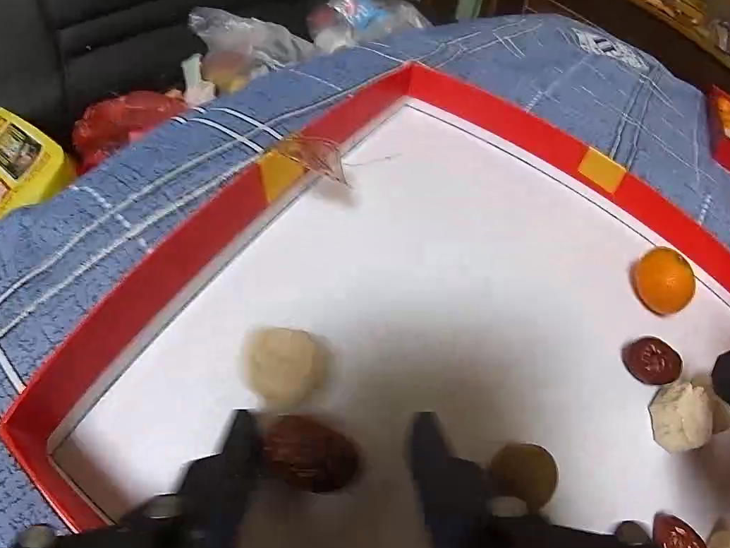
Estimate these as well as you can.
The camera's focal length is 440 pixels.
Not the length, the width: how wide is the dark wrinkled date at x=309, y=455? Tell me briefly.
1.9 cm or so.
Which is closer to where the photo was taken from, the round orange citrus at x=661, y=273 or the dark wrinkled date at x=309, y=455? Answer in a sentence.
It's the dark wrinkled date.
Between the large red-rimmed white tray at x=462, y=282 and the round orange citrus at x=661, y=273, what's the distance? Tell me briefly.
About 10.0 cm.
